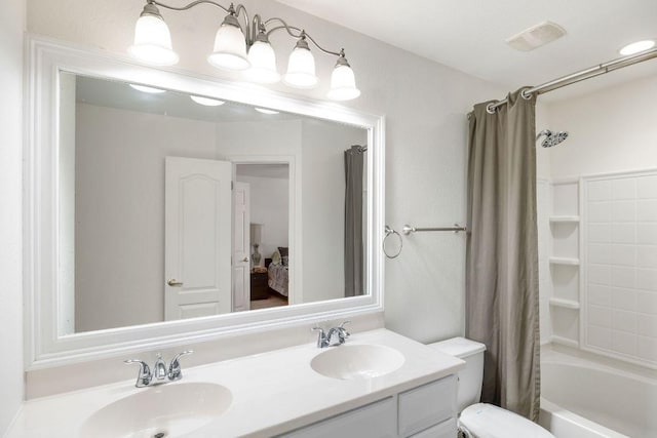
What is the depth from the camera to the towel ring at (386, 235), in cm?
178.2
